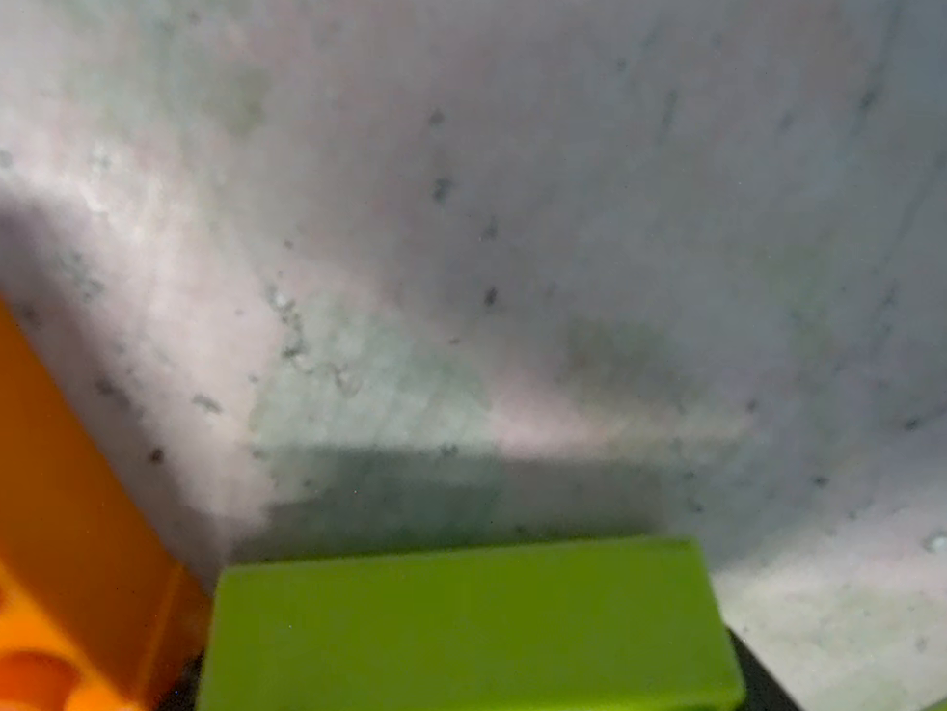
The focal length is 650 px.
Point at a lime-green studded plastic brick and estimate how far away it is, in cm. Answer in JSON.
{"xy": [544, 662], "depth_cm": 7.0}
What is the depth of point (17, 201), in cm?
6.4
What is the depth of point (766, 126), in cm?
6.4
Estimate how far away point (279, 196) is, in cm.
6.5
